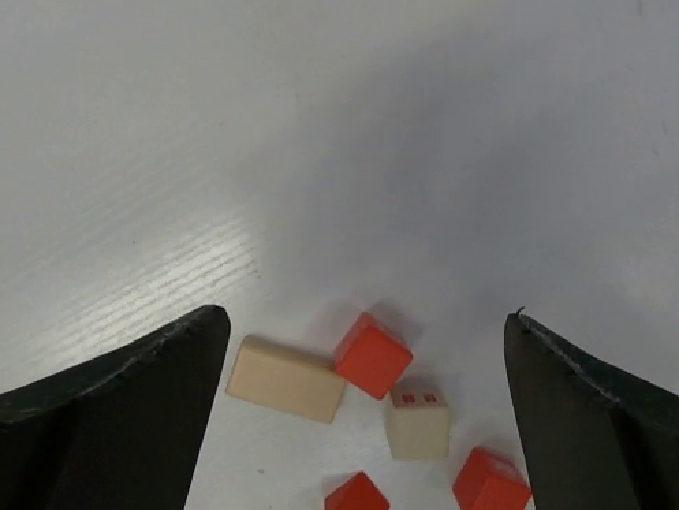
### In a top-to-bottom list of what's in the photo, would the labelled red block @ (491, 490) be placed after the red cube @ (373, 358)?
Yes

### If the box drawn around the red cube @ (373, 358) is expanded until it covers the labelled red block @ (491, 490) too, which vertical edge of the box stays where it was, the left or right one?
Left

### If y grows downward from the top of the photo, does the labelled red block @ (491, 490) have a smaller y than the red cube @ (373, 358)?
No

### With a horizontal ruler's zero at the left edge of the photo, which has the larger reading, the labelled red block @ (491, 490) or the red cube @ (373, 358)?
The labelled red block

